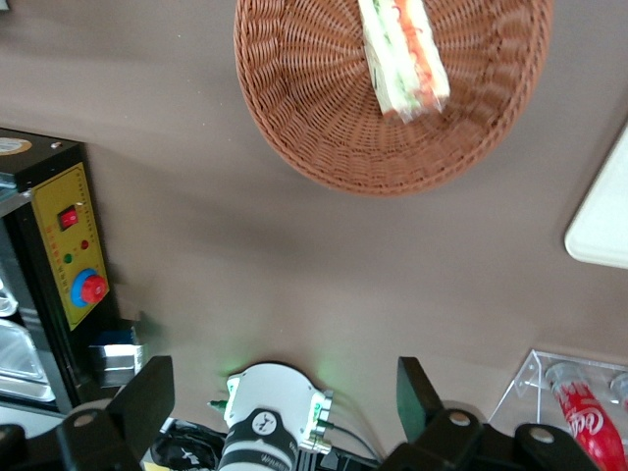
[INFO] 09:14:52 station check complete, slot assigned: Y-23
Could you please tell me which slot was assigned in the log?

The assigned slot is Y-23.

Which one's further back, the spot at <511, 35> or the spot at <227, 38>?

The spot at <227, 38> sits farther back.

What's the camera's distance to the spot at <342, 334>?

It's roughly 0.638 m from the lens.

How far away from the viewer does the spot at <347, 77> sit?

That's 0.414 m.

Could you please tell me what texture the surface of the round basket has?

It has a ridged, woven texture.

Which lies at the greater depth: the tray located at <601, 221> or the spot at <480, 31>?

Farther: the tray located at <601, 221>

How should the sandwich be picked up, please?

Please grip it gently by its sides so that it isn't squashed.

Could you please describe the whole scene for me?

A brown basket holding a wrapped sandwich sits at the top of a grey-brown surface, with part of a white tray at the right edge. A black machine with a yellow control panel is on the left, and a clear container with red-labelled bottles is at the lower right. Part of a white and dark robot arm and black gripper parts are visible along the bottom.

